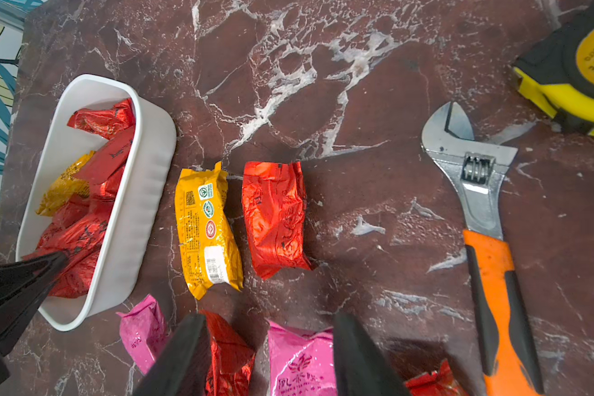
Figure out whether the orange-handled wrench lies left or right of the hand. Answer in a sentence. -> It's right for the orange-handled wrench.
If we only count the gripper's forward direction, how far is the white storage box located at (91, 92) from the fingertips? Tell me briefly. -> Approx. 0.30m.
My fingers vs the white storage box: how far apart, left to right? Tell me briefly. -> Maybe 0.22m to the left.
how far do the fingers have to go forward to get to the orange-handled wrench
Tell me briefly. -> Around 0.12m forward.
